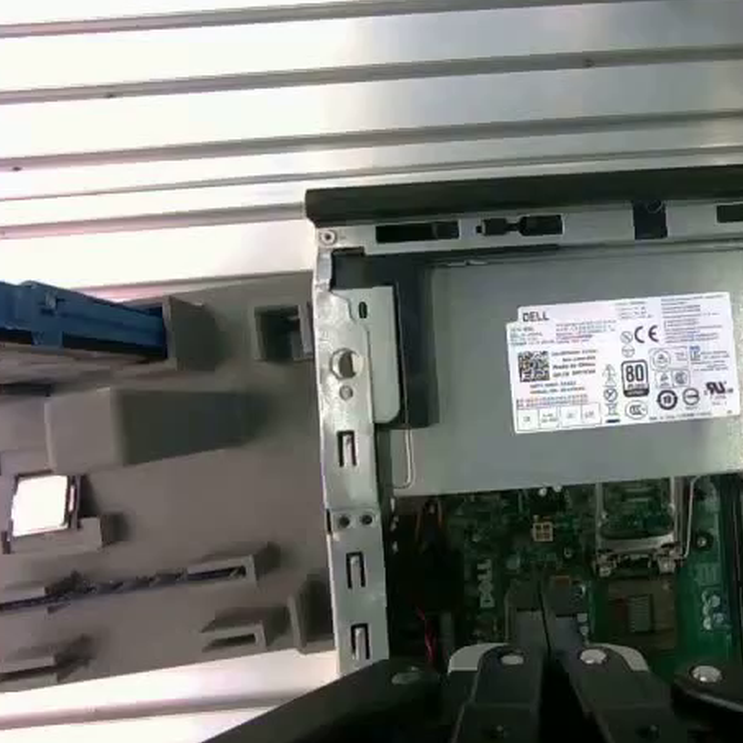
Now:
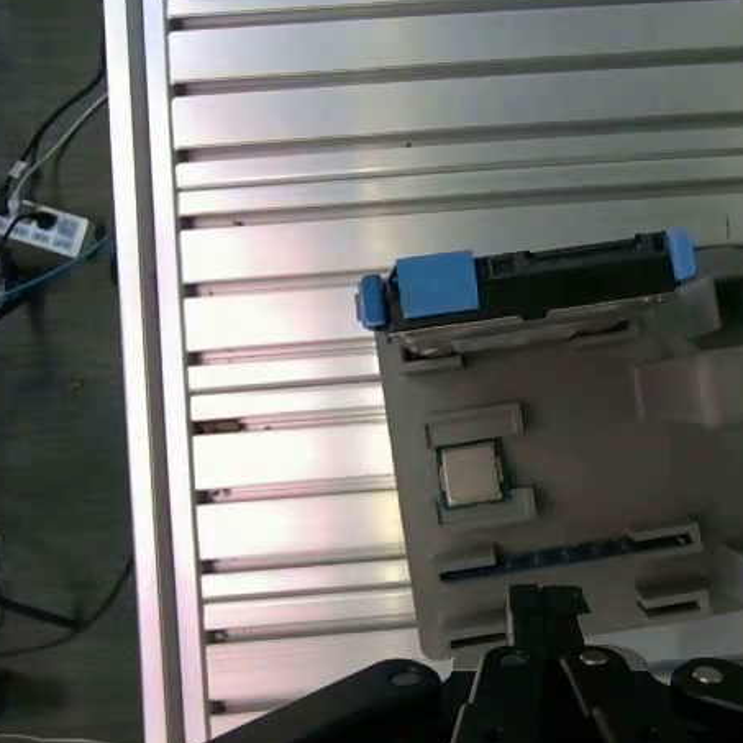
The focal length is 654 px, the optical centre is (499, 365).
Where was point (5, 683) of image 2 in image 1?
out of view
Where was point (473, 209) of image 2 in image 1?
[71, 236]
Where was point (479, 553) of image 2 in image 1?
[41, 583]
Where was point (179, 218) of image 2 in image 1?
out of view
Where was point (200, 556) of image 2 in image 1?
out of view
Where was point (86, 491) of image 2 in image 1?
out of view
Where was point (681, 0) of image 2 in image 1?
[289, 23]
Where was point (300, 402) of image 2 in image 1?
out of view
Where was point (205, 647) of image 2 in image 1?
out of view
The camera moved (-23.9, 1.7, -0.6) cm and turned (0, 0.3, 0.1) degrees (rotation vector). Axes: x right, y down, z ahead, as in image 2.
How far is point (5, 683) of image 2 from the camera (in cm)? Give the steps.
Same point in image 1: out of view, so can't triangulate
Depth ≈ 117.3 cm
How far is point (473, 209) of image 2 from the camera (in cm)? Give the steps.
Same point in image 1: (71, 236)
Lens distortion: small
Corrected for the turn = (71, 236) rotated by (0, -0.3, -0.1) degrees = (66, 236)
Shift in x = 66 - 473 = -407 px
Pixels from centre = 66 - 499 = -433 px
Depth = (focal length · move right - pixels from centre · move ahead) / shift = (654 · (-23.9) - (-433) · (-0.6)) / (-407) = (-15630.6 - 259.8) / (-407) = -15890.4 / (-407) = 39.0 cm
